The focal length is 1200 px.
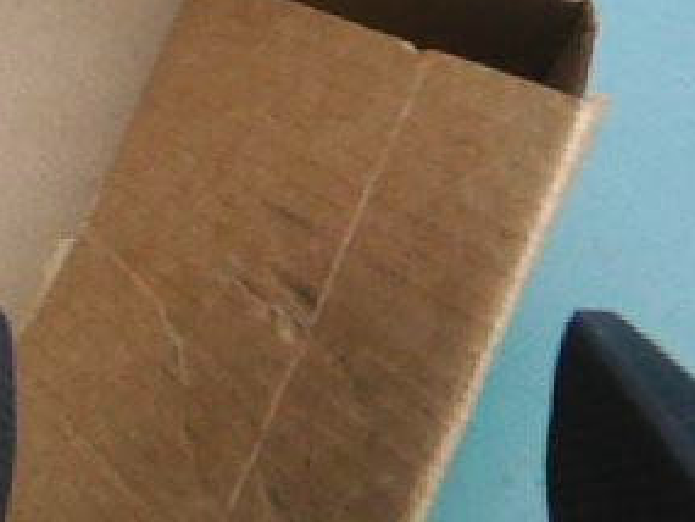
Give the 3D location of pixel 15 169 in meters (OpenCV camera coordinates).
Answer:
(-0.077, -0.021, 0.277)

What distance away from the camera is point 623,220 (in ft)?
0.928

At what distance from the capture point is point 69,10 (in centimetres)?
27.5

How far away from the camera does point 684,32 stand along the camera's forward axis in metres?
0.280

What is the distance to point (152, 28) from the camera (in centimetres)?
27.6

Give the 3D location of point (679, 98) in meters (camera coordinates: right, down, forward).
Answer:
(0.076, -0.038, 0.281)

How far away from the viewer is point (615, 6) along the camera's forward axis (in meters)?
0.280

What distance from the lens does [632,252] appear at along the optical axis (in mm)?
283

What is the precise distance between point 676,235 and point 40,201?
0.146 m

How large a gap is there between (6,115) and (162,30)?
0.042 metres

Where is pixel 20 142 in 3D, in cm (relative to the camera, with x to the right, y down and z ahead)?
(-7.6, -2.7, 27.7)

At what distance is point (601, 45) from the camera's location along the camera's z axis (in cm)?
28.0

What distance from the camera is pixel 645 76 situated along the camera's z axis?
281mm

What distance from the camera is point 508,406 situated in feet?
0.935
